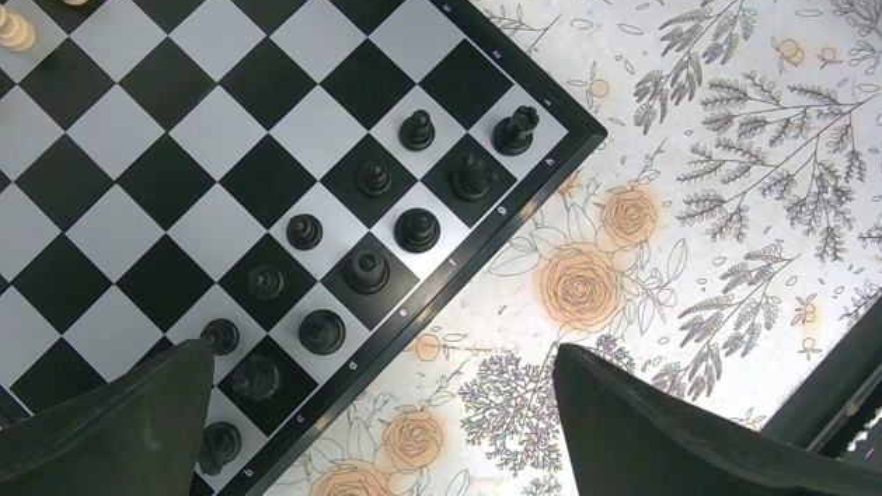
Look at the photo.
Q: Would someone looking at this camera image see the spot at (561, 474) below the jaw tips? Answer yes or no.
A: yes
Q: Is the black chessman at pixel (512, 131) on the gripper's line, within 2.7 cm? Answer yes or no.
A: no
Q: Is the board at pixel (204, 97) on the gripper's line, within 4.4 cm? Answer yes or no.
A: no
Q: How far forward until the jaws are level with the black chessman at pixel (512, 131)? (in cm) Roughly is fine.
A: about 13 cm
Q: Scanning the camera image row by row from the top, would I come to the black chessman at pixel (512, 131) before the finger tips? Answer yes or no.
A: yes
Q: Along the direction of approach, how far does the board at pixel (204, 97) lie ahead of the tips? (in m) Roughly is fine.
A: about 0.15 m
